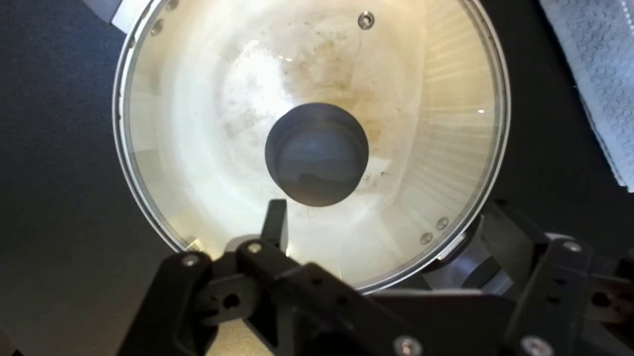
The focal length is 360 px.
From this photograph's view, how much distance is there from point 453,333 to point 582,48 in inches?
12.81

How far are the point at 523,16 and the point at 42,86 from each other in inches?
15.62

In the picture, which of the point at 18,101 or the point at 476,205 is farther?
the point at 18,101

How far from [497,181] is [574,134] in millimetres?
79

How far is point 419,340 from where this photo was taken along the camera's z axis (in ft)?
0.232

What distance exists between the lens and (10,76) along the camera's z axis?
0.965 feet

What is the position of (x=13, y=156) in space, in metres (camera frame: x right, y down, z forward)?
(-0.268, -0.020, 0.318)

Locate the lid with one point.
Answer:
[218,163]

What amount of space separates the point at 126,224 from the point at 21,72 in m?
0.151

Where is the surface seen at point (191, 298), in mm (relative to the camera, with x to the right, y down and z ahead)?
(-32, 30, 93)

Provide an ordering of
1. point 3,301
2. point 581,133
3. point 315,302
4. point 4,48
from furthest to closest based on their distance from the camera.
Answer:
point 3,301 → point 581,133 → point 4,48 → point 315,302

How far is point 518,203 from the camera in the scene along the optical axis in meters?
0.362

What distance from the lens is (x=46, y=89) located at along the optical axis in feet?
0.982

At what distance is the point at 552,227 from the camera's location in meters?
0.374

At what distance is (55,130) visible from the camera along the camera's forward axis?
0.312 meters

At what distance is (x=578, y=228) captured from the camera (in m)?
0.376

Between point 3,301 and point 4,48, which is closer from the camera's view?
point 4,48

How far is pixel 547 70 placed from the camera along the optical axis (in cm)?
31.4
